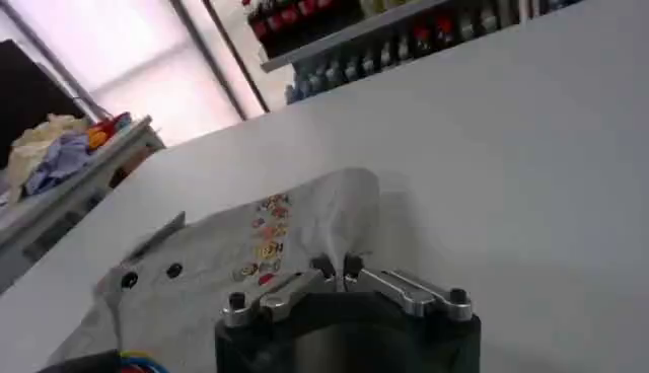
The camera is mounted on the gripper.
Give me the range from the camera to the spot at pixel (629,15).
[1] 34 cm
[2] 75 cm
1
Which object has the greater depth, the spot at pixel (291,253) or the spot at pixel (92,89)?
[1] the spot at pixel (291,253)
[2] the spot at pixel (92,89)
2
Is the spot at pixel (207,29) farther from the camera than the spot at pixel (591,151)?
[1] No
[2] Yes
2
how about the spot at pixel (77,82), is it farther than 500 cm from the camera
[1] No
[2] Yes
1
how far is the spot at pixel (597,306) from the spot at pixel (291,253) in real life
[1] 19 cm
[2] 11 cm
1
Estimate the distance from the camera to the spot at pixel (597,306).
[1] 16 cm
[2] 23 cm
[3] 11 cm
1
